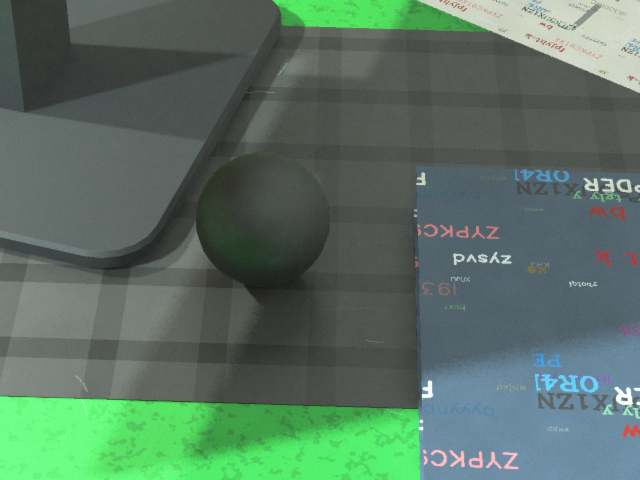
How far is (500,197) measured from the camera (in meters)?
0.709

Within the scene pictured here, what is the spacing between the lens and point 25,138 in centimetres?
74.9

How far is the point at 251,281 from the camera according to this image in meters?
0.671

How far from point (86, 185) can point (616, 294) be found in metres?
0.240

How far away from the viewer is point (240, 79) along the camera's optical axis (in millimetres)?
787

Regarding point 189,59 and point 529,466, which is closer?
point 529,466

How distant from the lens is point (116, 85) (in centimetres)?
78.1

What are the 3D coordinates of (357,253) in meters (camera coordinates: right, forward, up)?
(0.016, 0.709, -0.006)

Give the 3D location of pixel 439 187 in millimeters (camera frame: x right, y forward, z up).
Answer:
(53, 714, 23)

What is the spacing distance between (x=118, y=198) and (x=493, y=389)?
0.652 ft

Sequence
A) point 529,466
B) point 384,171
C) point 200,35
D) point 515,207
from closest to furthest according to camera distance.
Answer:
point 529,466 → point 515,207 → point 384,171 → point 200,35

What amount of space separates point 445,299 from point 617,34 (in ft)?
0.809

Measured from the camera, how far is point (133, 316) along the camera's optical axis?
0.677m

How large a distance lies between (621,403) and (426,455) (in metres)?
0.081

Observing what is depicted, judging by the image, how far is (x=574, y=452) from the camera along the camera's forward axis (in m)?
0.600

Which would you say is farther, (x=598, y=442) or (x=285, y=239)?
(x=285, y=239)

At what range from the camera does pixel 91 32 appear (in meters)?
0.814

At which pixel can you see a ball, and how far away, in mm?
(262, 219), 653 mm
